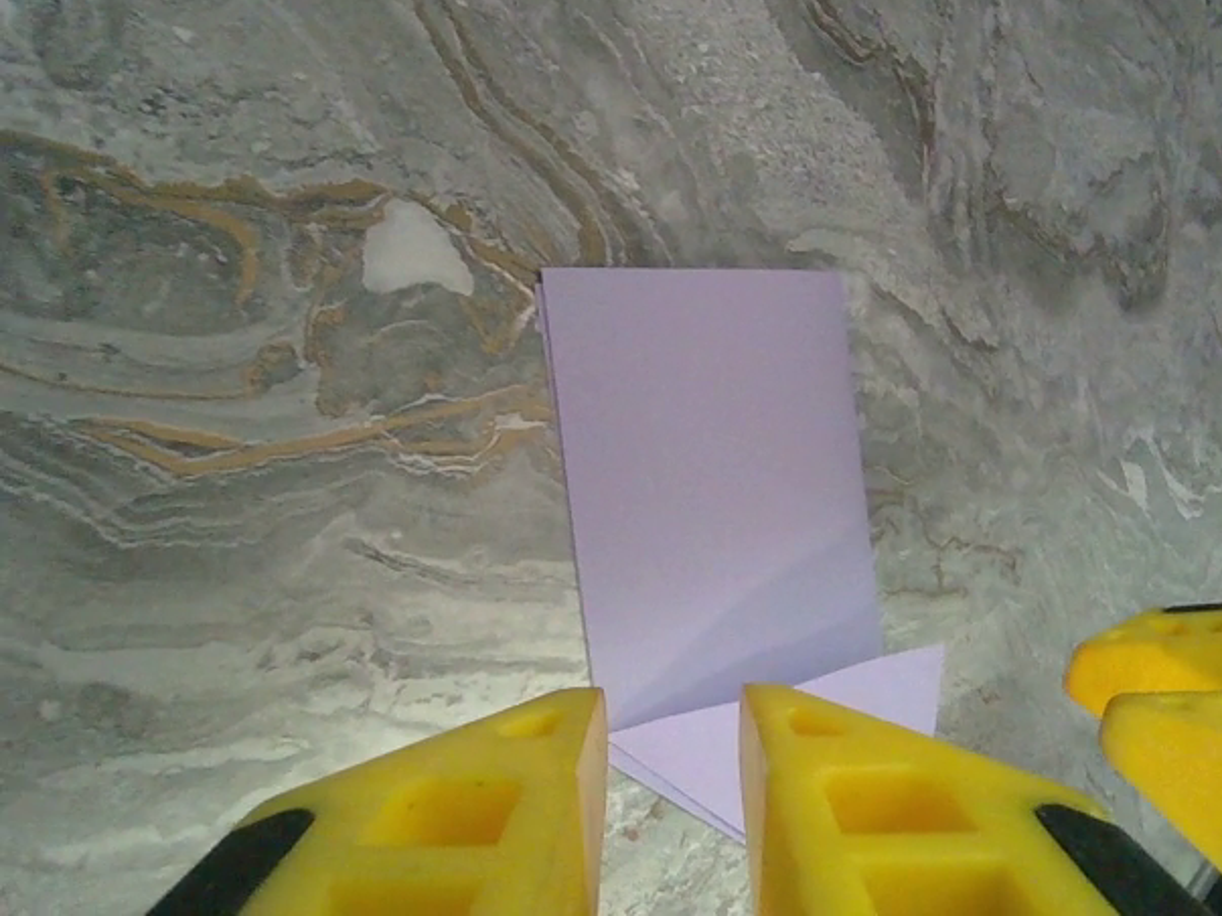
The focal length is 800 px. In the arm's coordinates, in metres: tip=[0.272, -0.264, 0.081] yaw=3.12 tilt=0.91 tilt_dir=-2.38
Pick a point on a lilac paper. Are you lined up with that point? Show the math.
Lilac paper: at (704, 390)
Going straight down, the gripper lands at: (420, 666)
Offset right in the image ≈ 0.070 m
Offset up in the image ≈ 0.059 m
Image right, in the arm's axes = (cos(yaw), sin(yaw)) = (cos(3.12), sin(3.12)) = (-1.000, 0.022)
Image up, in the arm's axes = (-sin(yaw), cos(yaw)) = (-0.022, -1.000)
Move = offset right × image right + offset up × image up = 0.070 × (-1.000, 0.022) + 0.059 × (-0.022, -1.000) = (-0.071, -0.057) m
New position = tip + move = (0.272, -0.264) + (-0.071, -0.057) = (0.201, -0.321) m
Length of the move = √((-0.071)² + (-0.057)²) = 0.091 m
Lined up (within 0.02 m)? 0.091 ≥ 0.02, so no
